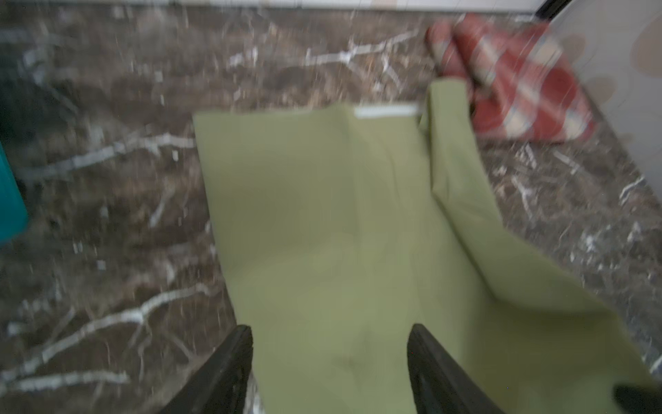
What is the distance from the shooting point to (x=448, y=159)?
32.7cm

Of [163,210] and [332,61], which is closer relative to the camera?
[163,210]

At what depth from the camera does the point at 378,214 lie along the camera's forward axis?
0.953 feet

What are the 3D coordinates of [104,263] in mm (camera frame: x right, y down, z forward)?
(-211, 50, 218)

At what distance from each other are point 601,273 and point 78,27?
76.4 cm

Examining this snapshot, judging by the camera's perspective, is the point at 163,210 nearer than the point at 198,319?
No

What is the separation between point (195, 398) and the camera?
0.199ft

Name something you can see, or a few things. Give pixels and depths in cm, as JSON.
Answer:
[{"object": "red-and-cream plaid skirt", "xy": [516, 81], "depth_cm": 37.6}, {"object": "green cloth", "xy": [323, 221], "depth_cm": 27.4}]

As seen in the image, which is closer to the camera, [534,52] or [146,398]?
[146,398]

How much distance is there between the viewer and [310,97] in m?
0.324

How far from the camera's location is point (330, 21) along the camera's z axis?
0.377 meters

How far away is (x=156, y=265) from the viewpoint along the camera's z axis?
226 millimetres

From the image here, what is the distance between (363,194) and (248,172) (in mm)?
142

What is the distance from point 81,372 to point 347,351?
229mm

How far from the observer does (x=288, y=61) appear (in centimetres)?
33.4

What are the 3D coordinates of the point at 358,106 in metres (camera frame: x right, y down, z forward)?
(0.043, -0.136, 0.336)

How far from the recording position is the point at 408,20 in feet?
1.372

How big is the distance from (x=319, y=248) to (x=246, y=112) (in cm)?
18.6
